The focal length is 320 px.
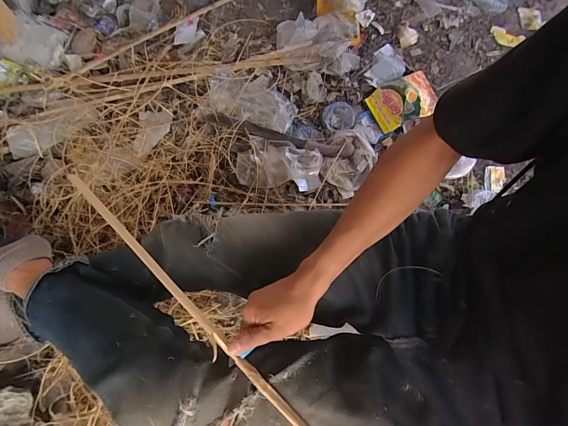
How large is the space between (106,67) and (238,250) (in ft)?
2.599

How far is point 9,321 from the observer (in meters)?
0.627

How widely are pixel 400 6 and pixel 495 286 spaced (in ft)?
3.075

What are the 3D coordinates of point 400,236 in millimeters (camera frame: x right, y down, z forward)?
(169, 34, 462)

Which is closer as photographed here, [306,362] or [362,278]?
[306,362]

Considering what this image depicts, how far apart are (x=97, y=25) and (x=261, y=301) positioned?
107.6 centimetres

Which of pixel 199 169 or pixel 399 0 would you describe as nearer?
pixel 199 169

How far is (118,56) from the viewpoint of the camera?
2.974ft

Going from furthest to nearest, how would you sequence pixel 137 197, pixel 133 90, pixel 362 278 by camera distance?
pixel 133 90 → pixel 137 197 → pixel 362 278

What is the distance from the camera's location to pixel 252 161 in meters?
0.803

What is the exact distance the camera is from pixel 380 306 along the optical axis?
16.84 inches

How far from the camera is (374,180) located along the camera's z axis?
0.408m

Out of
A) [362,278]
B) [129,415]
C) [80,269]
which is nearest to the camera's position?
[129,415]

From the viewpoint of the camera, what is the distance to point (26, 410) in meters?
0.606

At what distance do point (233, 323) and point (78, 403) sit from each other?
32.1cm

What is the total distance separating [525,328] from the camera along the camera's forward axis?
0.324 meters

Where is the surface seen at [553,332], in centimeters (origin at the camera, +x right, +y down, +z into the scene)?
(24.4, 10.9, 28.7)

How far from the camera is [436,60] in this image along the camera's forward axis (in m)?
0.896

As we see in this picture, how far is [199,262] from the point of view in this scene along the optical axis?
510 mm

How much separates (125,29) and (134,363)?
3.283 ft

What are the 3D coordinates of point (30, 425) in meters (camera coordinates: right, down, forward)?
(-0.473, 0.397, 0.592)

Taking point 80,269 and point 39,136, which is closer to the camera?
point 80,269

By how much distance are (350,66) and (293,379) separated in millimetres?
827
